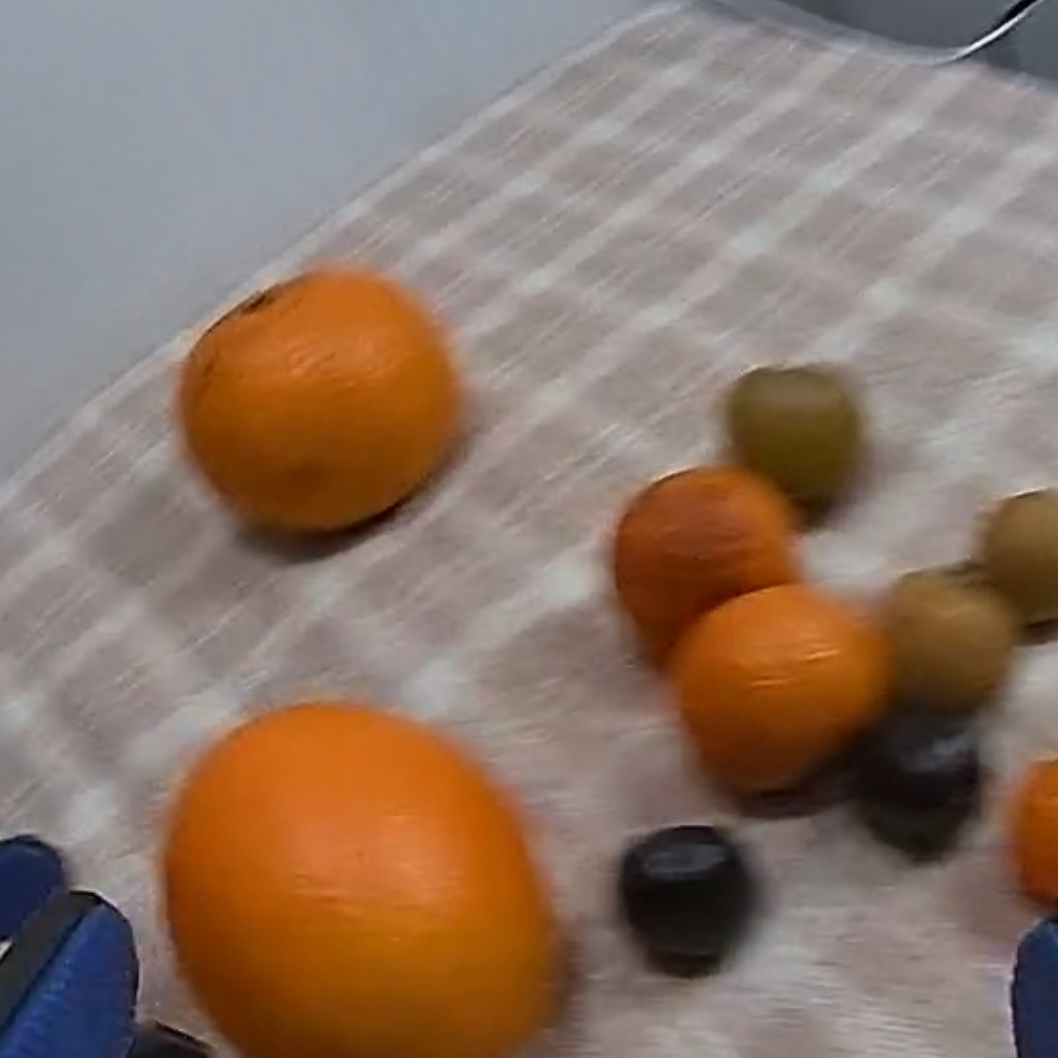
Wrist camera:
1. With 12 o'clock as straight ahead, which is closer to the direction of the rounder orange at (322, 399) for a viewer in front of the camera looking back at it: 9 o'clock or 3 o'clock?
3 o'clock.
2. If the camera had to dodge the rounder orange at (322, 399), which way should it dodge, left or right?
Right.
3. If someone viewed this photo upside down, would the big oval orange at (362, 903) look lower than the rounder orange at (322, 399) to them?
No.
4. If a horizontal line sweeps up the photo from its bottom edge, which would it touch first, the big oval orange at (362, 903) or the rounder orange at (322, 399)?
The big oval orange.
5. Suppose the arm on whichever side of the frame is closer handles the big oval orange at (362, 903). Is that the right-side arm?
No.
